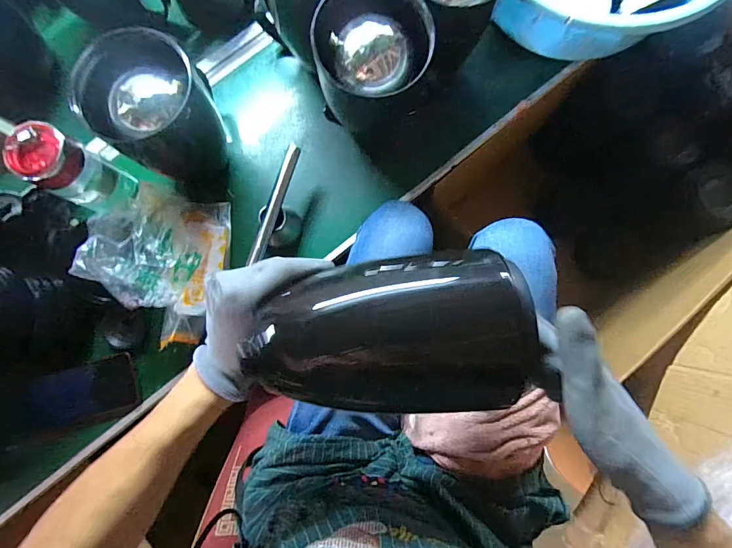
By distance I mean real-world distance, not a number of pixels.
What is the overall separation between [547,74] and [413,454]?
1.999 ft

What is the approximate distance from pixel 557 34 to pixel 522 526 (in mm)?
621

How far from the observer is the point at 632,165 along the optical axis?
0.824 m

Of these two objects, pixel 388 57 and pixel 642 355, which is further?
pixel 642 355

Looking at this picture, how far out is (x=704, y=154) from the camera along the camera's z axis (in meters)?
0.732

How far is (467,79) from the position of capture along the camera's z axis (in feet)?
1.950

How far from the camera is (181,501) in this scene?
0.588 metres

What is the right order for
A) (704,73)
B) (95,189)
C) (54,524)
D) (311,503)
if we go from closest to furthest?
1. (54,524)
2. (311,503)
3. (95,189)
4. (704,73)

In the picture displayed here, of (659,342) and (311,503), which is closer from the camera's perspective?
(311,503)

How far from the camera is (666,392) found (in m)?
0.595

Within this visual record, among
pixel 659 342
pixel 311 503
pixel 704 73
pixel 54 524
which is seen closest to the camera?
pixel 54 524

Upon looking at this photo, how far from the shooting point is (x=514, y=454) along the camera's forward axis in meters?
0.436

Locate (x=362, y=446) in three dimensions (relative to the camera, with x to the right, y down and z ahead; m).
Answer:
(-0.004, 0.215, 0.489)

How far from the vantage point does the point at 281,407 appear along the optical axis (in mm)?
649

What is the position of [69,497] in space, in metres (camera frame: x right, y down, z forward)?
(-0.224, 0.169, 0.296)

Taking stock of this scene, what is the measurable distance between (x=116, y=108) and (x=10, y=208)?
12.25 inches

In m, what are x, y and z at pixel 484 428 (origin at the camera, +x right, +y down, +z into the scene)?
(0.134, 0.176, 0.446)

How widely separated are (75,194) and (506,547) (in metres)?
0.653

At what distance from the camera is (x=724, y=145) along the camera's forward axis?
0.723 meters

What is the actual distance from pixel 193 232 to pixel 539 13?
52.8 cm

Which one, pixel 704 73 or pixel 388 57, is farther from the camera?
pixel 704 73

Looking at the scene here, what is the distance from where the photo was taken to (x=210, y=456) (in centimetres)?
61.7

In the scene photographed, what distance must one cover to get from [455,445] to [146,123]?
0.522m
